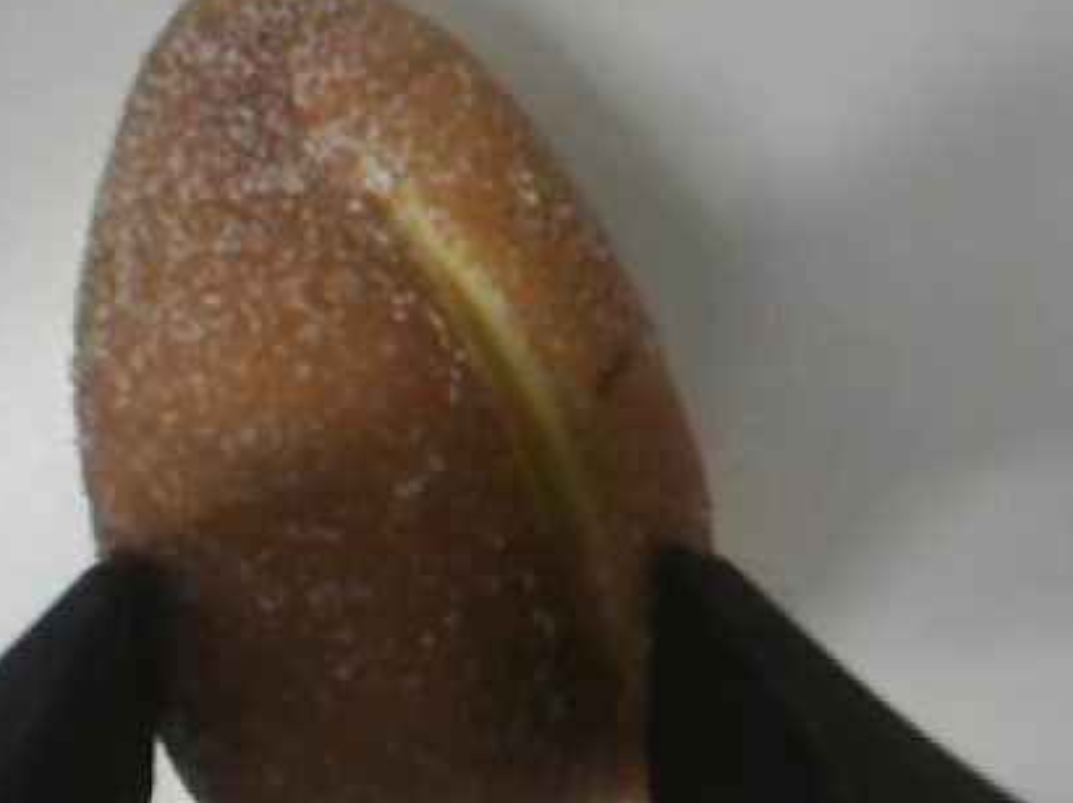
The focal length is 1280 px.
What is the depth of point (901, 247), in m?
0.17
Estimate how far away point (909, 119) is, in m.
0.16
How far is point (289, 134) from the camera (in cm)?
11.2
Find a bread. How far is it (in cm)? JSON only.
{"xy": [386, 459], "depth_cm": 11.1}
